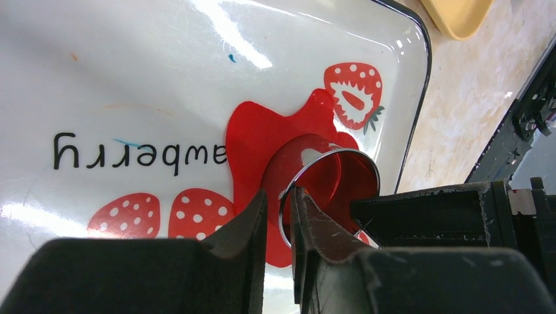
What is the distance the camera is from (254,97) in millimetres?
159

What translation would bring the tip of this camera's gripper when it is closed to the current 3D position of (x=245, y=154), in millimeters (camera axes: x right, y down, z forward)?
(-22, -21, 17)

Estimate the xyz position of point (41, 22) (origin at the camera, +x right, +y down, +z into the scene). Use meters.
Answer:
(-0.088, -0.049, 0.103)

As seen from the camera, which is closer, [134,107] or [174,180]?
[134,107]

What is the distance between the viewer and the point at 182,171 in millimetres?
149

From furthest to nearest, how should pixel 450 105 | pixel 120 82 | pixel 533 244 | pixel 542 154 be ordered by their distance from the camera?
pixel 542 154
pixel 450 105
pixel 120 82
pixel 533 244

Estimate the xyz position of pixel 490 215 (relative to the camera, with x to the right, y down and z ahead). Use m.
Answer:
(0.086, 0.024, 0.116)

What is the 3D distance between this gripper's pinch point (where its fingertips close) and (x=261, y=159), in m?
0.032

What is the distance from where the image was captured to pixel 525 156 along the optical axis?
43.5 cm

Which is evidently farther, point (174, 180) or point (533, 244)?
point (174, 180)

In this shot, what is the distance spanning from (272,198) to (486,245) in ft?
0.341

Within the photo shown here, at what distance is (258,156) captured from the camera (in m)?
0.171

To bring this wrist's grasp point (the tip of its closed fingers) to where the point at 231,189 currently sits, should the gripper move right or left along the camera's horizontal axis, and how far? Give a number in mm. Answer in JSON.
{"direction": "left", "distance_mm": 31}

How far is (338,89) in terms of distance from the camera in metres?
0.190

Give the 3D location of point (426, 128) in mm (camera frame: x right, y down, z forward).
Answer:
(137, -27, 269)

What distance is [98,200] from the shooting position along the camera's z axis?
131 millimetres

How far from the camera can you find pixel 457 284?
3.2 cm

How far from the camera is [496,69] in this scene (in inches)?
12.28

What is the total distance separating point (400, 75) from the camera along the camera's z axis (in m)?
0.217

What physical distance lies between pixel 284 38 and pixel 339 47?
0.043 metres

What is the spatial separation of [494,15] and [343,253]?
32.4 centimetres

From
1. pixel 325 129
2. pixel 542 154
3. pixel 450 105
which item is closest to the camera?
pixel 325 129

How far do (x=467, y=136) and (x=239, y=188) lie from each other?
285 mm

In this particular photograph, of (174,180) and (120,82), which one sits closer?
(120,82)

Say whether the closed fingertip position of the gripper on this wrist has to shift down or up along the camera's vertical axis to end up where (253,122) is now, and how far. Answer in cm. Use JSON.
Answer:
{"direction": "up", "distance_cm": 3.9}

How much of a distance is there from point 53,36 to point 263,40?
0.297 feet

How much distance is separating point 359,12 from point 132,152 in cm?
15.7
